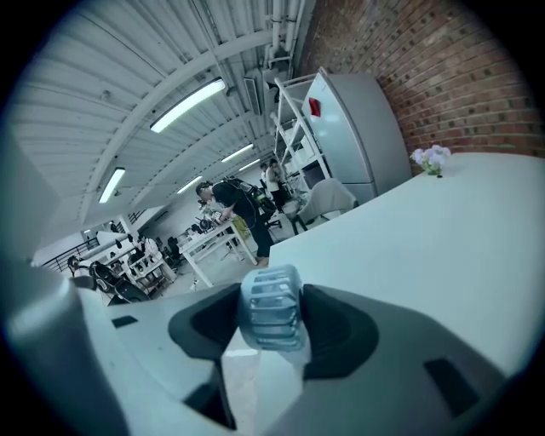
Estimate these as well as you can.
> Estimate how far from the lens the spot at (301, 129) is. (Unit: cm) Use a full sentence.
The spot at (301, 129) has a depth from the camera of 136.9 centimetres.
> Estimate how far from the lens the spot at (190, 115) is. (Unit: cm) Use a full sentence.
The spot at (190, 115) has a depth from the camera of 181.8 centimetres.
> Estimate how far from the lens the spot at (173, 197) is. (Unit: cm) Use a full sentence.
The spot at (173, 197) has a depth from the camera of 410.4 centimetres.
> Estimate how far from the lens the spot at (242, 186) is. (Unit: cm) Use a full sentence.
The spot at (242, 186) has a depth from the camera of 158.4 centimetres.
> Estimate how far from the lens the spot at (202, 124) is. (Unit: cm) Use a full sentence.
The spot at (202, 124) has a depth from the camera of 228.9 centimetres.
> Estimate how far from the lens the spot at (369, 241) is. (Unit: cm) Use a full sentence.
The spot at (369, 241) has a depth from the camera of 25.7 centimetres.
